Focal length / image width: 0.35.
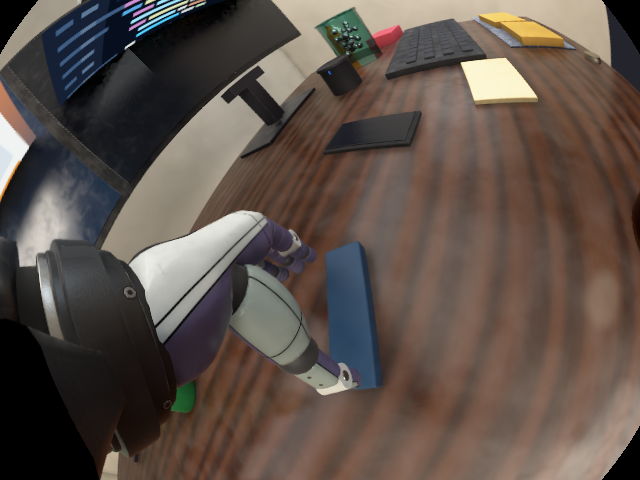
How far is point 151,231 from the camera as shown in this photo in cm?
105.0

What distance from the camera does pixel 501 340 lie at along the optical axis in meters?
0.114

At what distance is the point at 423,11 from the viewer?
90.6 cm

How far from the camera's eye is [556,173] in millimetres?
130

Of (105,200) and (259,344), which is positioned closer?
(259,344)

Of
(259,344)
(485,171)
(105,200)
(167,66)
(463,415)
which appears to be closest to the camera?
(259,344)

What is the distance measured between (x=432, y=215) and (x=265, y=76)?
204.6cm

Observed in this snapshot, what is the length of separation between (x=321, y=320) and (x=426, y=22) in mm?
2085

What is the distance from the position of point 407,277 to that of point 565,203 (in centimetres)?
18.3

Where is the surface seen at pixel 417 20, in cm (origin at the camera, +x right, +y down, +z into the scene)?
(75.3, -169.6, 100.0)

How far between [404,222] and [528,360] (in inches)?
6.98

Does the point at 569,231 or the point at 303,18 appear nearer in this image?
the point at 569,231

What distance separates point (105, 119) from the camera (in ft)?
0.980

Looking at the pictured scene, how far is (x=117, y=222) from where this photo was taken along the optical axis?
882 millimetres

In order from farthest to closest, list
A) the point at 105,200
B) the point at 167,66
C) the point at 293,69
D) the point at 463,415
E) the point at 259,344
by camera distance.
the point at 293,69
the point at 167,66
the point at 105,200
the point at 463,415
the point at 259,344

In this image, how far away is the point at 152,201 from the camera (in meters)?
1.043

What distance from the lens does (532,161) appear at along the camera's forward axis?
153 mm

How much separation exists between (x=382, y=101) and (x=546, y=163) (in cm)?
34.3

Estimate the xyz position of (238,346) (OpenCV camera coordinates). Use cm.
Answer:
(-11.0, 14.4, 26.4)

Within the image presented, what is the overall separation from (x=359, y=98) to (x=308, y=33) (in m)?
1.816

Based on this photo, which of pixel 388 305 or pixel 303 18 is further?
pixel 303 18

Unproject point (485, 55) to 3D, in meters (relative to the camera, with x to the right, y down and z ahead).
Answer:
(0.357, -0.398, 0.265)

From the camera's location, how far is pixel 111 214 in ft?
1.170
